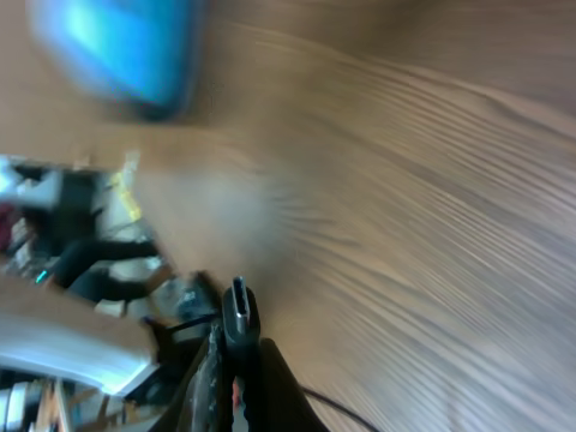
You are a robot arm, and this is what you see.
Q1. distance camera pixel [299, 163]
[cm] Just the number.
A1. 45.5

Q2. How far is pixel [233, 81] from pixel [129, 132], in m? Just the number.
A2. 0.394

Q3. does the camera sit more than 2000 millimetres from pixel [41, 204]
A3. yes

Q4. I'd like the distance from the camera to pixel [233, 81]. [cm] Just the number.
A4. 56.5

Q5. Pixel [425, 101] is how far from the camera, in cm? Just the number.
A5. 34.1

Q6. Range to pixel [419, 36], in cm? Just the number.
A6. 34.6

